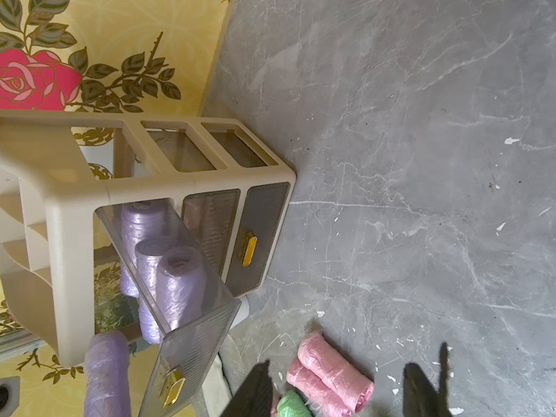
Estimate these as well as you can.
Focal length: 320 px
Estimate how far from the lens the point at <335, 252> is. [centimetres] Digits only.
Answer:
39.9
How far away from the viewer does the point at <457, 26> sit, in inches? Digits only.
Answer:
9.7
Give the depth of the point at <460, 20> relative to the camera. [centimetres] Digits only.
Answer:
24.5
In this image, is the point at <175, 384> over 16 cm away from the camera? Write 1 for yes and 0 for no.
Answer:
1
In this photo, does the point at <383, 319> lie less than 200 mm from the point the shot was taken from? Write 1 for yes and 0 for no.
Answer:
0
